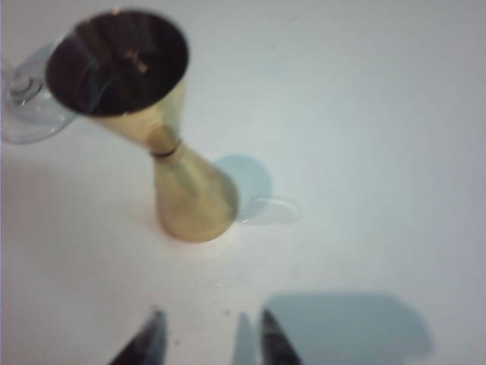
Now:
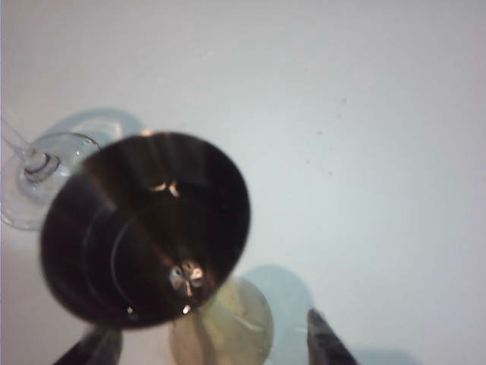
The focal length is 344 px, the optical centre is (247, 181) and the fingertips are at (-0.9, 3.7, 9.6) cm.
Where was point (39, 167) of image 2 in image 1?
[23, 89]
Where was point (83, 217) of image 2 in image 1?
[75, 72]
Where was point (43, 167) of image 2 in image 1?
[27, 89]
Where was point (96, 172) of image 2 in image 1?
[84, 36]
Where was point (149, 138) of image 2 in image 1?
[118, 17]
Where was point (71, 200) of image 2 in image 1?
[66, 55]
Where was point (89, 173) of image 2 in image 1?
[78, 36]
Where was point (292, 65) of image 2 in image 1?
out of view
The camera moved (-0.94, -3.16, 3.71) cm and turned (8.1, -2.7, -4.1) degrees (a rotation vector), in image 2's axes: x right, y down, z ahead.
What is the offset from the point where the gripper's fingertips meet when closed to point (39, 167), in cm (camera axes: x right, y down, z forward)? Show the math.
Match in image 1: (23, 89)
Lens distortion: small
With the camera's turn undone = (23, 89) rotated by (-8.1, 2.7, 4.1) degrees = (56, 127)
Shift in y = 127 − 167 = -40 px
Pixels from centre = 127 − 181 = -54 px
Depth = (focal length × move down − pixels from centre × move ahead) / shift = (344 × (-3.16) − (-54) × 3.71) / (-40) = (-1087.04 − (-200.34)) / (-40) = -886.7 / (-40) = 22.2 cm
Right of the camera = (x − centre x) × depth / focal length = (39 − 247) × 22.2 / 344 = -13.4 cm
Down from the camera = (y − centre y) × depth / focal length = (167 − 181) × 22.2 / 344 = -0.9 cm
From the fingertips = (right, down, depth) − fingertips = (-13.4, -0.9, 22.2) − (-0.9, 3.7, 9.6) = (-12.5, -4.6, 12.6) cm
Between the fingers? no
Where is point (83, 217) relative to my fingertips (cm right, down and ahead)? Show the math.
Match in image 1: (75, 72)
Lens distortion: small
With the camera's turn undone = (75, 72) rotated by (-8.1, 2.7, 4.1) degrees = (106, 115)
Shift in y = 115 − 217 = -102 px
Pixels from centre = 115 − 181 = -66 px
Depth = (focal length × move down − pixels from centre × move ahead) / shift = (344 × (-3.16) − (-66) × 3.71) / (-102) = (-1087.04 − (-244.86)) / (-102) = -842.18 / (-102) = 8.3 cm
Right of the camera = (x − centre x) × depth / focal length = (83 − 247) × 8.3 / 344 = -4.0 cm
Down from the camera = (y − centre y) × depth / focal length = (217 − 181) × 8.3 / 344 = 0.9 cm
From the fingertips = (right, down, depth) − fingertips = (-4.0, 0.9, 8.3) − (-0.9, 3.7, 9.6) = (-3.1, -2.8, -1.3) cm
Between the fingers? no
